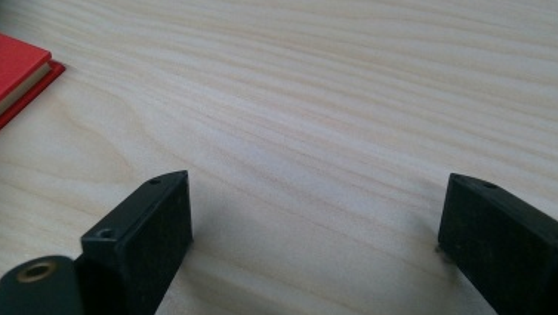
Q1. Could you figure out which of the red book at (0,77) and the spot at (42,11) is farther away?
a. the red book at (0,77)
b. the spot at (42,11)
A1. b

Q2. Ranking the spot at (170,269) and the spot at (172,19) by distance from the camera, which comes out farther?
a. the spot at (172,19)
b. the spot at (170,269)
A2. a

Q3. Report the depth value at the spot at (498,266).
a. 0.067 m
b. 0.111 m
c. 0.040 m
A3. a

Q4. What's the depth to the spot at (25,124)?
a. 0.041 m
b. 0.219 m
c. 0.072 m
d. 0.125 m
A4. d

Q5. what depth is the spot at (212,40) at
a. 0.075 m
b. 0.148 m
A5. b

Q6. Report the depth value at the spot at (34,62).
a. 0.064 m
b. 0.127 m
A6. b

